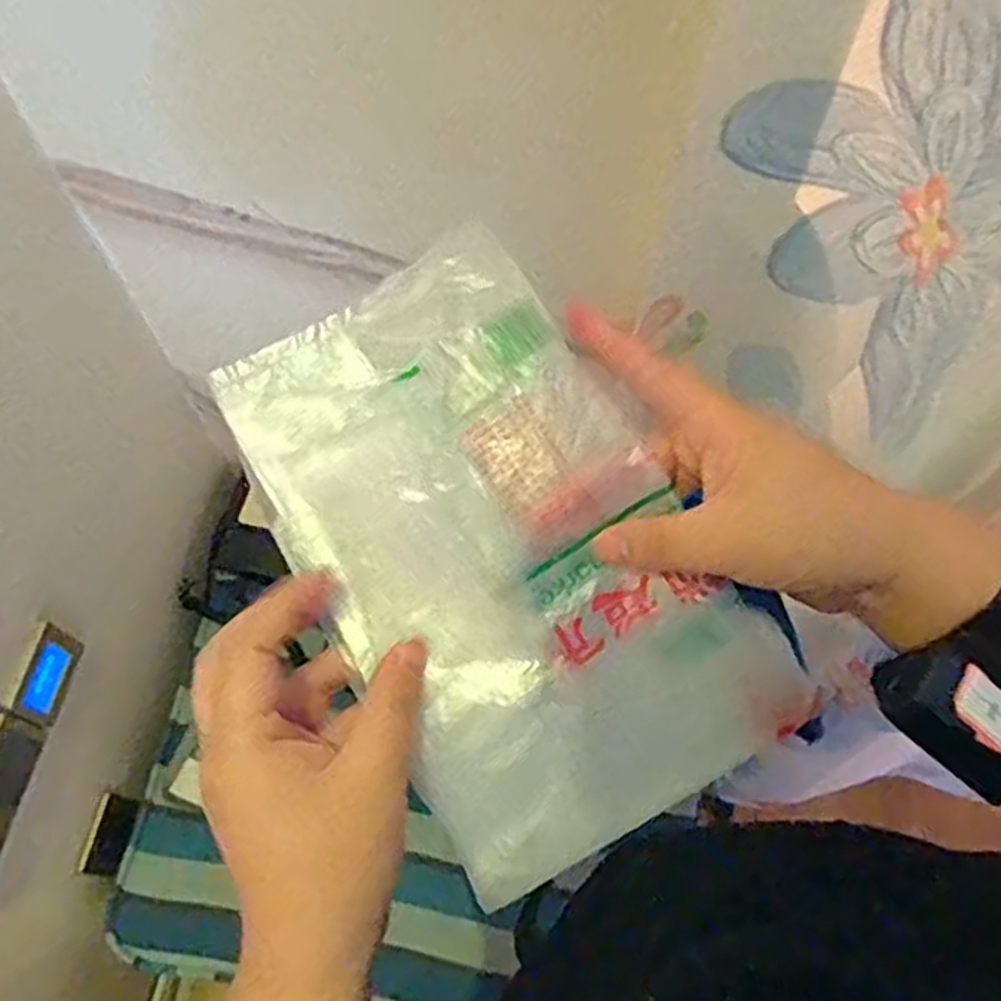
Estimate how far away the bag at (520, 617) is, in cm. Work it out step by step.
Endpoints: (362, 297), (665, 811)
Actual size ≈ 24.3 cm
Size in the image = √((665 − 362)² + (811 − 297)²) = 597 px
Focal length ≈ 900 px
Depth = focal length × actual size ÷ size in the image = 900 × 24.3 ÷ 597 = 36.6 cm
